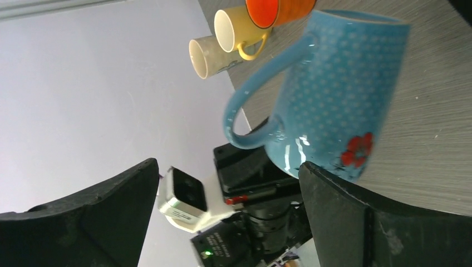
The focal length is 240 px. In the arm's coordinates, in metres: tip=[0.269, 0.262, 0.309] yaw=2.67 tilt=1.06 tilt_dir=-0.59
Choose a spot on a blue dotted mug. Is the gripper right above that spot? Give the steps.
Blue dotted mug: pixel (341, 62)
Spot straight below the gripper: (286, 139)
Error right in the image ≈ 0.004 m
Error up in the image ≈ 0.053 m
Image right, in the arm's axes = (cos(yaw), sin(yaw)) = (cos(2.67), sin(2.67)) = (-0.891, 0.454)
Image up, in the arm's axes = (-sin(yaw), cos(yaw)) = (-0.454, -0.891)
Move = error right × image right + error up × image up = 0.004 × (-0.891, 0.454) + 0.053 × (-0.454, -0.891) = (-0.028, -0.045) m
Goal = tip + move = (0.269, 0.262) + (-0.028, -0.045) = (0.241, 0.217) m
Length of the move = √((-0.028)² + (-0.045)²) = 0.053 m
Lined up (within 0.02 m)? 0.053 ≥ 0.02, so no
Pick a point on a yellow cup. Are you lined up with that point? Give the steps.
Yellow cup: pixel (238, 33)
Spot straight below the gripper: (286, 139)
Error right in the image ≈ -0.313 m
Error up in the image ≈ -0.059 m (measured parallel to the ground, though from here the point appears above the landing spot)
Image right, in the arm's axes = (cos(yaw), sin(yaw)) = (cos(2.67), sin(2.67)) = (-0.891, 0.454)
Image up, in the arm's axes = (-sin(yaw), cos(yaw)) = (-0.454, -0.891)
Move = error right × image right + error up × image up = -0.313 × (-0.891, 0.454) + (-0.059) × (-0.454, -0.891) = (0.306, -0.090) m
Goal = tip + move = (0.269, 0.262) + (0.306, -0.090) = (0.575, 0.172) m
Length of the move = √(0.306² + (-0.090)²) = 0.319 m
Lined up (within 0.02 m)? 0.319 ≥ 0.02, so no
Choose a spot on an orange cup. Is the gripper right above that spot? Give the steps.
Orange cup: pixel (271, 12)
Spot straight below the gripper: (286, 139)
Error right in the image ≈ -0.243 m
Error up in the image ≈ -0.005 m (measured parallel to the ground, though from here the point appears above the landing spot)
Image right, in the arm's axes = (cos(yaw), sin(yaw)) = (cos(2.67), sin(2.67)) = (-0.891, 0.454)
Image up, in the arm's axes = (-sin(yaw), cos(yaw)) = (-0.454, -0.891)
Move = error right × image right + error up × image up = -0.243 × (-0.891, 0.454) + (-0.005) × (-0.454, -0.891) = (0.219, -0.106) m
Goal = tip + move = (0.269, 0.262) + (0.219, -0.106) = (0.488, 0.156) m
Length of the move = √(0.219² + (-0.106)²) = 0.243 m
Lined up (within 0.02 m)? 0.243 ≥ 0.02, so no
